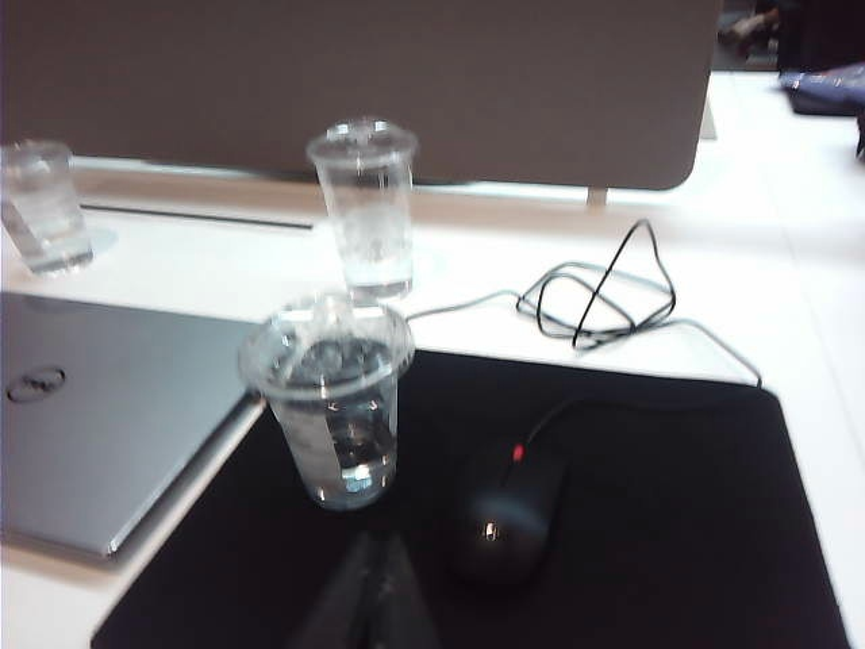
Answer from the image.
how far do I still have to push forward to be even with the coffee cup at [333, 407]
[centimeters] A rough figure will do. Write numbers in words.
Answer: nineteen centimetres
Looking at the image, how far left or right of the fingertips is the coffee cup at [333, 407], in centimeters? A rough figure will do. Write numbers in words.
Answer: left: five centimetres
